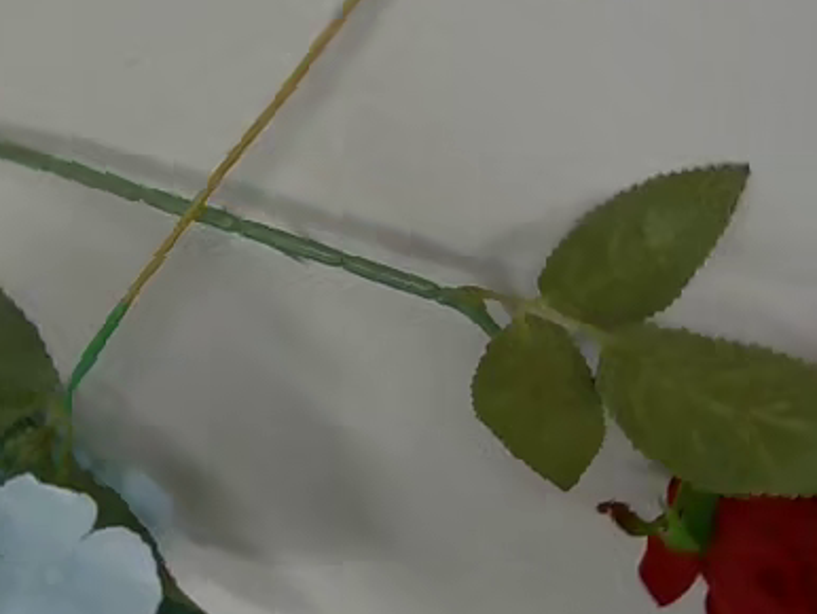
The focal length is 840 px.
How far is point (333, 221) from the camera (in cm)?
25.0
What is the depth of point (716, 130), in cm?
20.6
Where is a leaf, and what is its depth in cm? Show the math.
Location: (638, 253)
Edges: (611, 199), (689, 277)
Apparent size = √((689 − 611)² + (277 − 199)²) = 110 px
Actual size ≈ 2.9 cm
Distance = focal length × actual size ÷ apparent size = 840 × 2.9 ÷ 110 = 22.1 cm
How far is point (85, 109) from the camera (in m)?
0.252
